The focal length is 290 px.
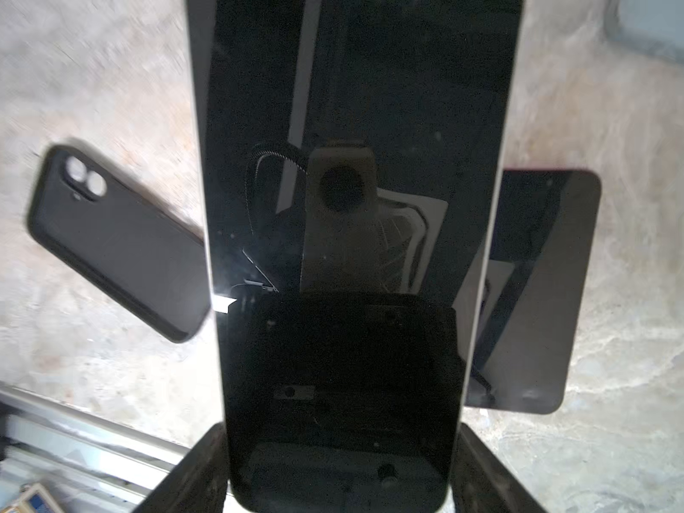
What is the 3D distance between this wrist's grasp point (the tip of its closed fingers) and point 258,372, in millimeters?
34

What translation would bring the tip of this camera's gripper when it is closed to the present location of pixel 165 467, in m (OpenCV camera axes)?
(-0.145, 0.109, 0.135)

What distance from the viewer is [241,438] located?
8.4cm

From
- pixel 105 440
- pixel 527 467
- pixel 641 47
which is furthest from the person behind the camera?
pixel 105 440

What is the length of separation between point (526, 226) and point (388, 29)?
155 mm

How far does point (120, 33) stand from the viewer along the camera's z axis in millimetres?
200

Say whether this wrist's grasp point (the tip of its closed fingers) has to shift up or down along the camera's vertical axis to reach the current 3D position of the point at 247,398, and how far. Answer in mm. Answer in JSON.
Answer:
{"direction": "up", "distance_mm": 17}

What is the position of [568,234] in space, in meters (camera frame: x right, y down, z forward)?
(0.134, -0.011, 0.177)

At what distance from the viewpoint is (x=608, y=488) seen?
0.649 feet

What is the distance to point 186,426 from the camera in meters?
0.222

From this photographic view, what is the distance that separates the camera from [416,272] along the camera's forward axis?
0.254 feet

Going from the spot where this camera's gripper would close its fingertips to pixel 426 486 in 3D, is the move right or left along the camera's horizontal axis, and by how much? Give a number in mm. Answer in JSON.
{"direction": "right", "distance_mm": 30}

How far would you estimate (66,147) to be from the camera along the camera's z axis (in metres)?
0.210

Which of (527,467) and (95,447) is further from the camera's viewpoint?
(95,447)

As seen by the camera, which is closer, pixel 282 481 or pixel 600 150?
pixel 282 481

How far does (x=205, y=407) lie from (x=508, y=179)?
26.2 centimetres

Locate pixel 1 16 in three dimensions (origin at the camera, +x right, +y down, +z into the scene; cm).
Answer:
(-23.9, -15.8, 20.6)

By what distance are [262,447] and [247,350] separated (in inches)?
1.20

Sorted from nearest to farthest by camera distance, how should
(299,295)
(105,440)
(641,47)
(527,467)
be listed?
(299,295), (641,47), (527,467), (105,440)

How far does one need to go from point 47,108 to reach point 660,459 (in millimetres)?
488

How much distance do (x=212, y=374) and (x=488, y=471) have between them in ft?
0.674

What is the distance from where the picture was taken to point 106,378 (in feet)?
0.737

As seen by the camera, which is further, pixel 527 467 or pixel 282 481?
pixel 527 467

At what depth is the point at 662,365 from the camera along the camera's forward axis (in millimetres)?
188

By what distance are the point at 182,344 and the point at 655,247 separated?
325mm

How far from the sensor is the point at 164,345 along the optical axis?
0.714ft

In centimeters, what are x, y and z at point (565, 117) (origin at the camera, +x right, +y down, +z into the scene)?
(13.3, -7.7, 18.2)
